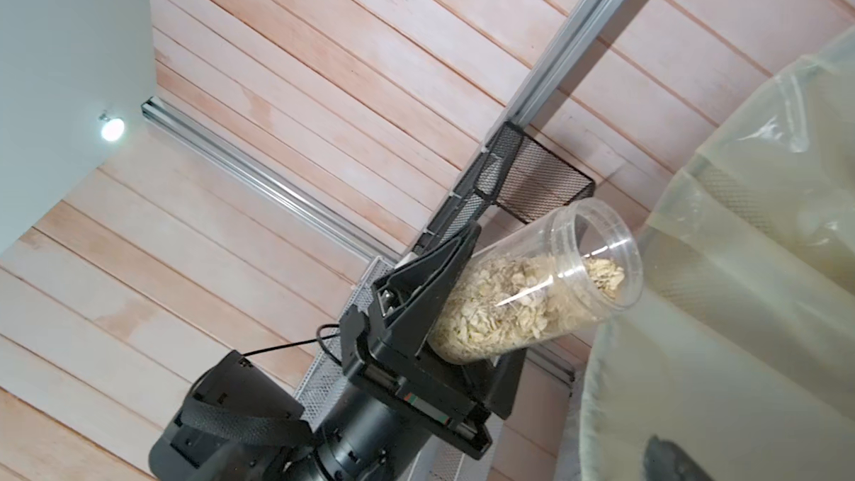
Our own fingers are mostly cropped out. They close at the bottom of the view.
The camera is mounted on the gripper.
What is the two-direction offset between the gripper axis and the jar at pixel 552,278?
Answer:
4.4 cm to the right / 3.8 cm down
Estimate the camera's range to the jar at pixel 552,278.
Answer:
21.6 cm
